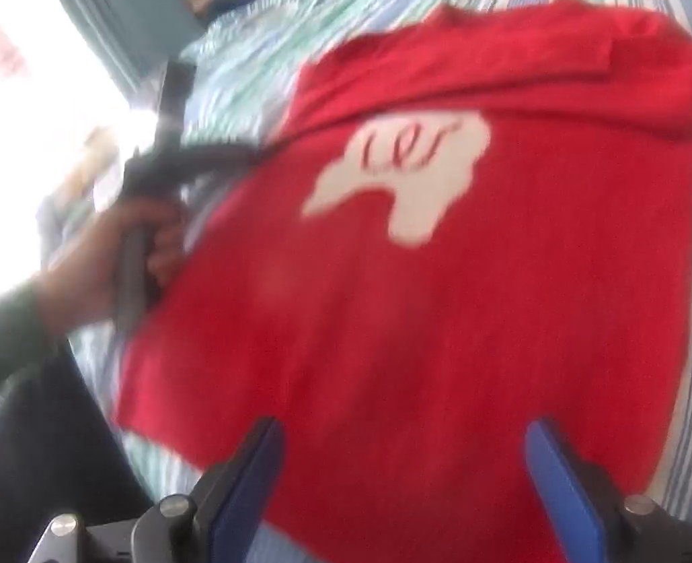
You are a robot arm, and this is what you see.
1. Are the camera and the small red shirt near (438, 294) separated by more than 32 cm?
No.
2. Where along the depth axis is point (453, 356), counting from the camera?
16.9 cm.
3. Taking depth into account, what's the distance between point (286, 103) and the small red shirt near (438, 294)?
33.8 cm.
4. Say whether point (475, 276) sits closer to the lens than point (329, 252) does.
Yes.
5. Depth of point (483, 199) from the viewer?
20.8 cm.
